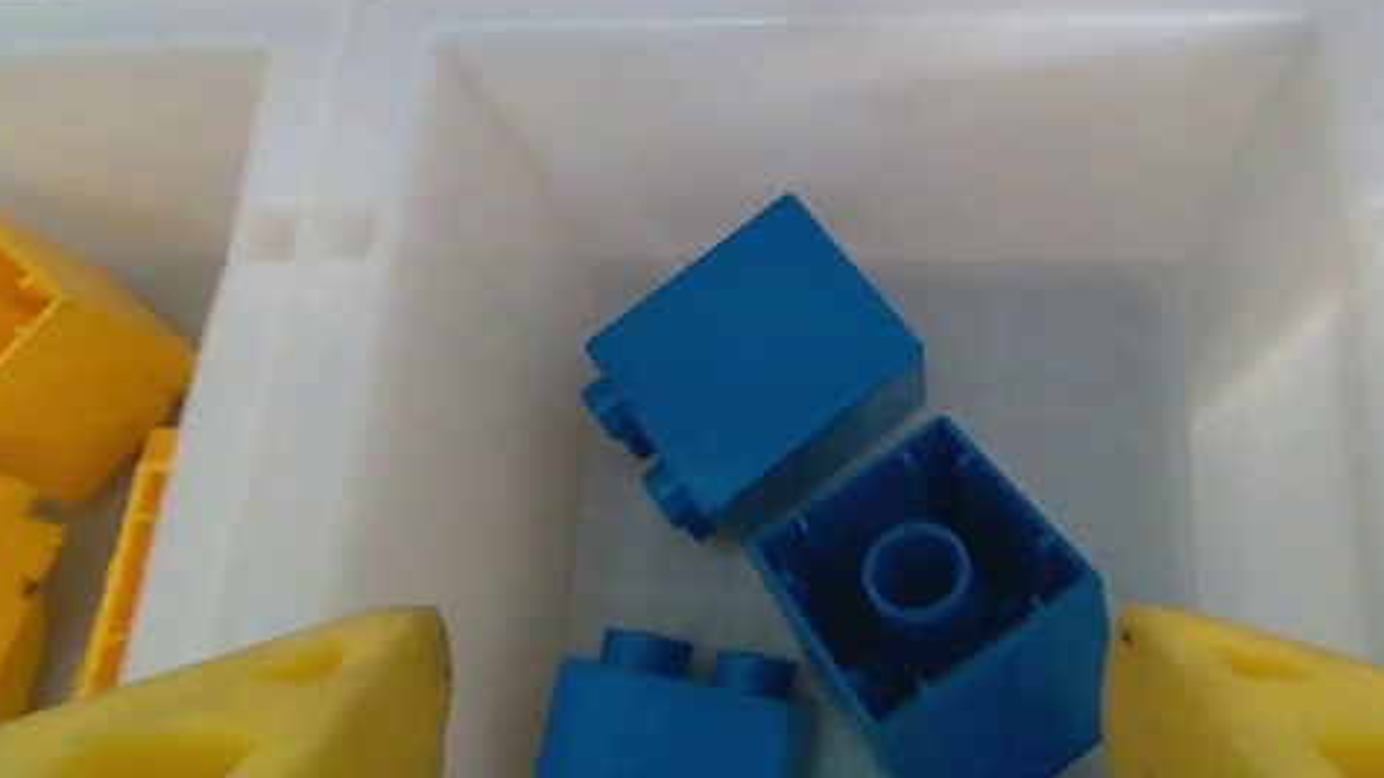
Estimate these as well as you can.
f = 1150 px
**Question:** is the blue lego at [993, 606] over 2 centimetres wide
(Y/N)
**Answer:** Y

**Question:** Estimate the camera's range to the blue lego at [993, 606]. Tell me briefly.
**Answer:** The z-distance from the camera to the blue lego at [993, 606] is 14.5 centimetres.

